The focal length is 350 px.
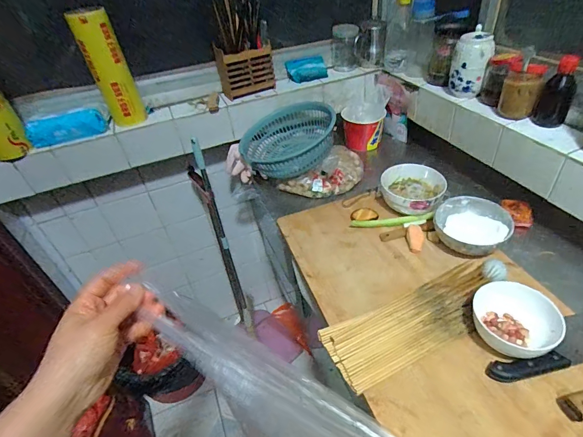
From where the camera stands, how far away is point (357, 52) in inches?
43.75

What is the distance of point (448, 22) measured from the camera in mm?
916

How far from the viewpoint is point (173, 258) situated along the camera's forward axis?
138.8 centimetres

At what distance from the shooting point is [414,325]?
0.585 meters

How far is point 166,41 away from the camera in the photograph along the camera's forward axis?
1008mm

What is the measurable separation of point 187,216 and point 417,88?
90.1cm

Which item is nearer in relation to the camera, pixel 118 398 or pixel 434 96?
pixel 434 96

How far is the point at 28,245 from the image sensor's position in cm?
117.8

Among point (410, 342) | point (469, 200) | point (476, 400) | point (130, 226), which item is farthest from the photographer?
point (130, 226)

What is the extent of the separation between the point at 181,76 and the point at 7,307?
35.54 inches

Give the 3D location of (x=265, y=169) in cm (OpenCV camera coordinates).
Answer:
(-6.7, -13.3, 94.8)

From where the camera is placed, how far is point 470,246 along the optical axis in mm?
666

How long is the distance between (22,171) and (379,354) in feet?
3.165

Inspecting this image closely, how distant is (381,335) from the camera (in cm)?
58.2

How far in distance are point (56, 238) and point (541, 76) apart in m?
1.445

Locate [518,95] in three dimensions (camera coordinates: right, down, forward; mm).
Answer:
(496, -269, 730)

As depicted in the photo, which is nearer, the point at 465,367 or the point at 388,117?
the point at 465,367

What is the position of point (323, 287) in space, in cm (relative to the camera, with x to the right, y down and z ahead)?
(6.6, 13.9, 69.6)

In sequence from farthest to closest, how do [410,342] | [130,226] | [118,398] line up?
[130,226] → [118,398] → [410,342]

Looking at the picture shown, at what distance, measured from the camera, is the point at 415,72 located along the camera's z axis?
41.39 inches

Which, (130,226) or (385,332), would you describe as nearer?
(385,332)

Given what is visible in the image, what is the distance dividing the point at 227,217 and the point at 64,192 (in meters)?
0.540

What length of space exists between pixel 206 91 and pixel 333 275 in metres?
0.717
